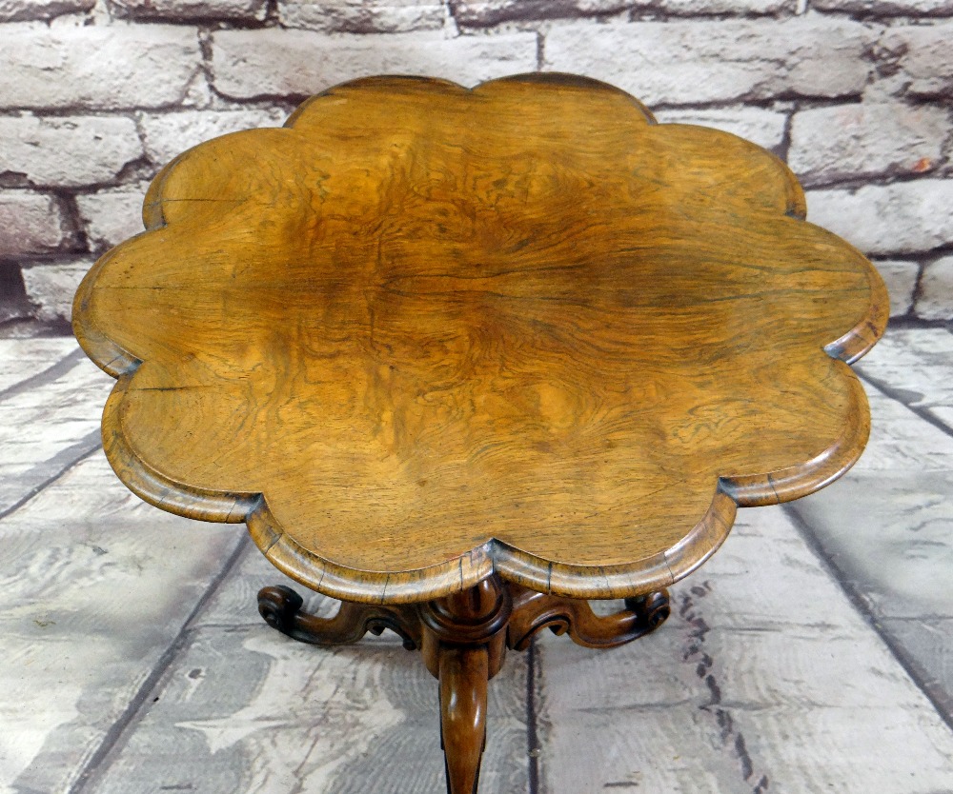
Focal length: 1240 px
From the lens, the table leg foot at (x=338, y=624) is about 1.53 m away.
